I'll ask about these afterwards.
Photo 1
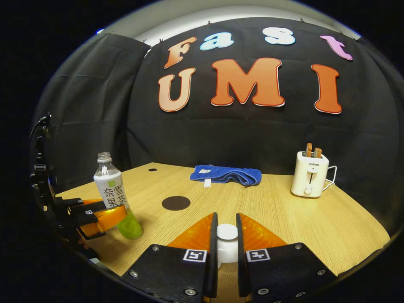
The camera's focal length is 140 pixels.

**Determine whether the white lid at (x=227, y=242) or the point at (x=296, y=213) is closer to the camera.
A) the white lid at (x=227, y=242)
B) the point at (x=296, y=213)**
A) the white lid at (x=227, y=242)

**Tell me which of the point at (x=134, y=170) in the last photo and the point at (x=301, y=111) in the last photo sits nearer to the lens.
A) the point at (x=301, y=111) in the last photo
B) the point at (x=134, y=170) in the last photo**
A) the point at (x=301, y=111) in the last photo

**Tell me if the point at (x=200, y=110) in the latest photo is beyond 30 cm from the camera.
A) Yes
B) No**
A) Yes

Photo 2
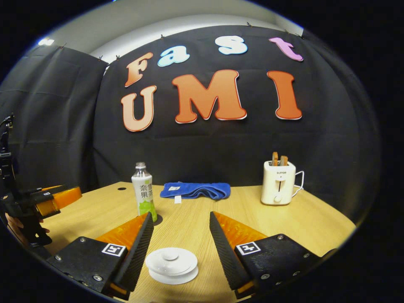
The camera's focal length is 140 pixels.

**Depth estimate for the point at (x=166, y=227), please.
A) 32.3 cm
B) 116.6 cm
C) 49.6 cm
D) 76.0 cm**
A) 32.3 cm

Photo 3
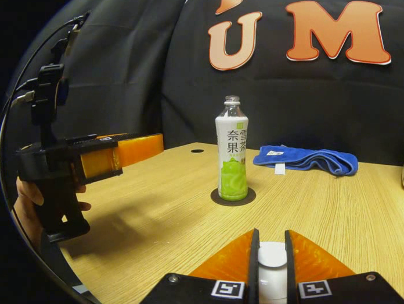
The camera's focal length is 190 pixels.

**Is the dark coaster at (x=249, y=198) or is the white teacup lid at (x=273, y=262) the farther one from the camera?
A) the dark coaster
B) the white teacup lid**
A) the dark coaster

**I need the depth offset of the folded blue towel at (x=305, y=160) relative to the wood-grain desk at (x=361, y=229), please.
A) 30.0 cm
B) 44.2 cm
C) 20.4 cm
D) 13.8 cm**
A) 30.0 cm

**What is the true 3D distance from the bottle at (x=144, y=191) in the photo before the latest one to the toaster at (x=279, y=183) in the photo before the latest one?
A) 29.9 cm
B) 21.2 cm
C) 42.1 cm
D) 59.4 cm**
C) 42.1 cm

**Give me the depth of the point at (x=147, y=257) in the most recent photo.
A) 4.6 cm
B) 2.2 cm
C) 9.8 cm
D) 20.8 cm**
D) 20.8 cm

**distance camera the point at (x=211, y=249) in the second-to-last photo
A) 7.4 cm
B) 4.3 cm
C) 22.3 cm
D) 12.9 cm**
C) 22.3 cm

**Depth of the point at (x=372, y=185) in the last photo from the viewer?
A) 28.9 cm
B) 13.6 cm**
A) 28.9 cm

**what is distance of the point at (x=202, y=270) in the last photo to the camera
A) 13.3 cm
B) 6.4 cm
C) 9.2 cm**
C) 9.2 cm

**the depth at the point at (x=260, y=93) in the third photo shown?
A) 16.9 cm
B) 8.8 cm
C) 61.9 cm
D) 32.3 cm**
C) 61.9 cm

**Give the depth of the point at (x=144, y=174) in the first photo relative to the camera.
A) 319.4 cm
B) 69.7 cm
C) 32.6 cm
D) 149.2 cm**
B) 69.7 cm

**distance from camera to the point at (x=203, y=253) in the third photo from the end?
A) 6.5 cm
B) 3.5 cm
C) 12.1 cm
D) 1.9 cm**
A) 6.5 cm

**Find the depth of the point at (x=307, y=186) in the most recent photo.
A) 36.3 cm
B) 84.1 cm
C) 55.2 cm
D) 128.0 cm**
A) 36.3 cm

